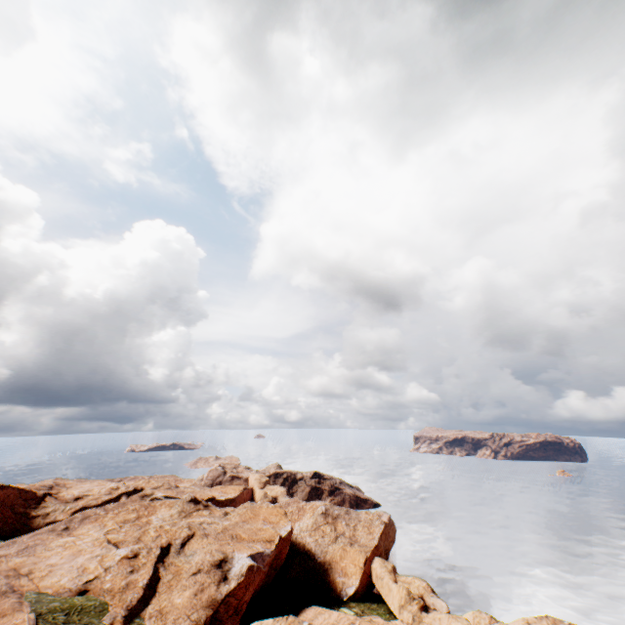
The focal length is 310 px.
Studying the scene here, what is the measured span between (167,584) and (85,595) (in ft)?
24.9

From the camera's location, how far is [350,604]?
4400cm

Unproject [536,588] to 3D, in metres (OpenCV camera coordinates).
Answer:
(37.27, 45.88, 51.97)

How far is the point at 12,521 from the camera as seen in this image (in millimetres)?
51094

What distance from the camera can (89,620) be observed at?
2730 centimetres

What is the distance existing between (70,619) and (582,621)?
208 feet

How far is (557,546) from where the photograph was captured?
68.1 metres

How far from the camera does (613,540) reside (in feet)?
234

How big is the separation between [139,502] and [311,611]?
39807 mm

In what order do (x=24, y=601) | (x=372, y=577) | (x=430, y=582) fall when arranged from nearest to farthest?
(x=24, y=601), (x=372, y=577), (x=430, y=582)

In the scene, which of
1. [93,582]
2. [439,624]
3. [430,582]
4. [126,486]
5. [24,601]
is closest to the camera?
[24,601]

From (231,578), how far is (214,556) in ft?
11.5

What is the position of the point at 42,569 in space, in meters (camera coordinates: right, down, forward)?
(-29.54, 28.15, 34.19)

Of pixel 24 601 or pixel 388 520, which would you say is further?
pixel 388 520

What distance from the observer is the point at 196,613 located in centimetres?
2939

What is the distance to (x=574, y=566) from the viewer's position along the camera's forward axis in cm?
5916

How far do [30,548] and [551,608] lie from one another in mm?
72220

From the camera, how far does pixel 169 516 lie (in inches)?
2159

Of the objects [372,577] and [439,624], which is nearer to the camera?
[439,624]

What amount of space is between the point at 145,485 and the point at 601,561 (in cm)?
9825

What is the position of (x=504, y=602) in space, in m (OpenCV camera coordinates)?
(29.57, 44.62, 48.16)

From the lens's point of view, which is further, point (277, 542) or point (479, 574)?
point (479, 574)

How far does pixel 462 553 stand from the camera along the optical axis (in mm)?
64500
